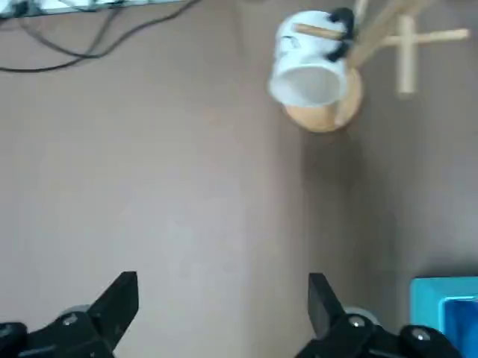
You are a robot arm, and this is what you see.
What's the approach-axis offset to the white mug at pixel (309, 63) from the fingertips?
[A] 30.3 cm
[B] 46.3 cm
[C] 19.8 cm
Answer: [C]
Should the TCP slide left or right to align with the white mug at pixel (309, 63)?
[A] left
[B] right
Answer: [B]
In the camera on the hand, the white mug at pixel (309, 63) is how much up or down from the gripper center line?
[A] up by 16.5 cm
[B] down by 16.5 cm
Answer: [A]
